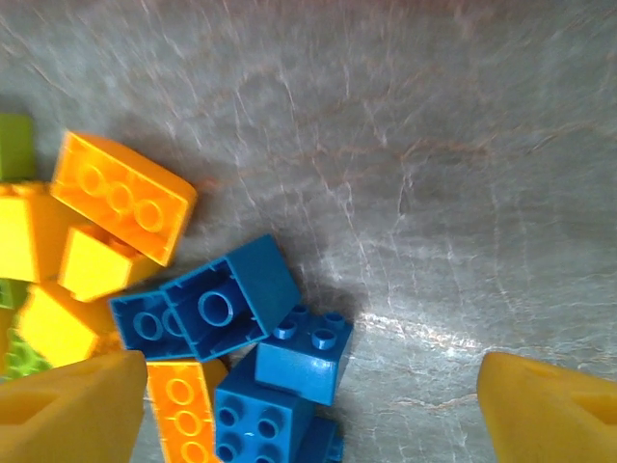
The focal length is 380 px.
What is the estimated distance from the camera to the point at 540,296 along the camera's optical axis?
0.14 metres

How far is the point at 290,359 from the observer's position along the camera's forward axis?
5.50 inches

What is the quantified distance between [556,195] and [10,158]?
244 mm

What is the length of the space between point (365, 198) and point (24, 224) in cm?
14.9

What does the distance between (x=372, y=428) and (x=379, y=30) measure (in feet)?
0.55

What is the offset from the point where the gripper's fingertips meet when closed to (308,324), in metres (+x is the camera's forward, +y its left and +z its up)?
(0.063, 0.002, -0.005)

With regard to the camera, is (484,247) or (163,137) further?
(163,137)

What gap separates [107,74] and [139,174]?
60mm

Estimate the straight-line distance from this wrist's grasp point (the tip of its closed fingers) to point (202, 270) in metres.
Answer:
0.06

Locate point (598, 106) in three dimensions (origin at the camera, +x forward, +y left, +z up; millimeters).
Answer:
(125, -96, 41)

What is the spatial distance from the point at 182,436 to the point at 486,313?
0.485 feet

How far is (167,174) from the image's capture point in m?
0.17

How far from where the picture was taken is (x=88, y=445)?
7.0 centimetres

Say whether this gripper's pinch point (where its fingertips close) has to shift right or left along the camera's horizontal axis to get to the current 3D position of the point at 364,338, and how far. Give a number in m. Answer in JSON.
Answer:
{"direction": "right", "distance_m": 0.022}

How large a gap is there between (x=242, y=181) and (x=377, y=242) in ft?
0.21

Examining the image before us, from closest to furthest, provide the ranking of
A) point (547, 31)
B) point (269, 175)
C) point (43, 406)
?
1. point (43, 406)
2. point (547, 31)
3. point (269, 175)

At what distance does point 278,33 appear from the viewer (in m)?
0.15

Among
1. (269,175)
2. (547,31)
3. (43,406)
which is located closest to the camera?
(43,406)

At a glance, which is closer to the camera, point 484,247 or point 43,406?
point 43,406

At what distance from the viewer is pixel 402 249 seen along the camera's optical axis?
15.2 cm

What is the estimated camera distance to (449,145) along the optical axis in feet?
0.46

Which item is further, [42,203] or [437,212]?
[42,203]

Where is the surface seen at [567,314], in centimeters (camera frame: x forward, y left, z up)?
(14.0, -9.5, -3.2)

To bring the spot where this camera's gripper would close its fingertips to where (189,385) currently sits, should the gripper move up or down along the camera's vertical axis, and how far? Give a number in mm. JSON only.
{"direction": "down", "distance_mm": 36}

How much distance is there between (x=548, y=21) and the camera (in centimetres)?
12.5

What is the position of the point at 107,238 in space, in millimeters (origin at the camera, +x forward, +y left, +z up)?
(163, 89, -4)

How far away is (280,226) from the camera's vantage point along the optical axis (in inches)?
6.52
